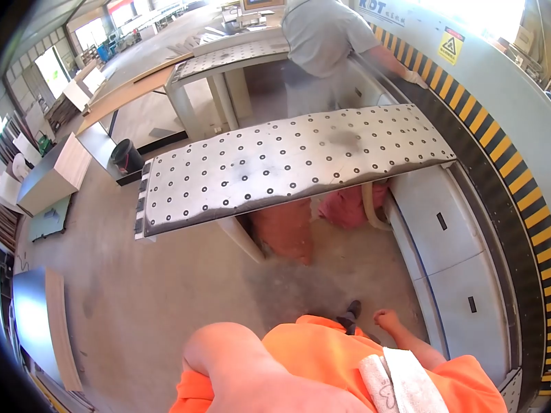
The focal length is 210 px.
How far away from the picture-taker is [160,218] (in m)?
0.712

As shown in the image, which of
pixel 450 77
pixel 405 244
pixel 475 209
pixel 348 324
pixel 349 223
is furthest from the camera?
pixel 349 223

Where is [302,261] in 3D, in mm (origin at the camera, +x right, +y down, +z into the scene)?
(181, 385, 1433)

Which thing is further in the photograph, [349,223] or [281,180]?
[349,223]

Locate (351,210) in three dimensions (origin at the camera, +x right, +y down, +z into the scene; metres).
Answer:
(0.503, 0.026, 1.351)

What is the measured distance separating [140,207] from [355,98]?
1.590 m

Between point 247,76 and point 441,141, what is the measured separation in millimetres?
1933

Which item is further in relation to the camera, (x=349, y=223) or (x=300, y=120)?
(x=349, y=223)

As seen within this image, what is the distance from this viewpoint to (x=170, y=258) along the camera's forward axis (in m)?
1.567

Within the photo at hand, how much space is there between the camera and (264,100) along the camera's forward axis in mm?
1798

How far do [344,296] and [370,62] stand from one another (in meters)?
1.675

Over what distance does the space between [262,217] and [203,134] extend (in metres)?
1.730

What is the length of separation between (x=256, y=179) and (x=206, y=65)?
122.6cm

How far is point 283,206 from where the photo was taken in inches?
37.99

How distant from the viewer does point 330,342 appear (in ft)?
1.055

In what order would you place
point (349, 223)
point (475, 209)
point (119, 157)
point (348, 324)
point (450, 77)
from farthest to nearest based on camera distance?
1. point (119, 157)
2. point (349, 223)
3. point (450, 77)
4. point (475, 209)
5. point (348, 324)

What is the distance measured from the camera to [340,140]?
0.777 metres

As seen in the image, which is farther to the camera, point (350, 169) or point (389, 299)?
point (389, 299)

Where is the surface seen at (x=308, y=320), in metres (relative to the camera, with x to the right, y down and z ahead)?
(0.087, 0.323, 0.527)

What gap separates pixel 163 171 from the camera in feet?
2.692

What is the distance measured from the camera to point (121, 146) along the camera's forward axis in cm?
202.9

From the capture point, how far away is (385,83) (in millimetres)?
1070

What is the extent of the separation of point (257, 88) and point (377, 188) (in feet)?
4.954
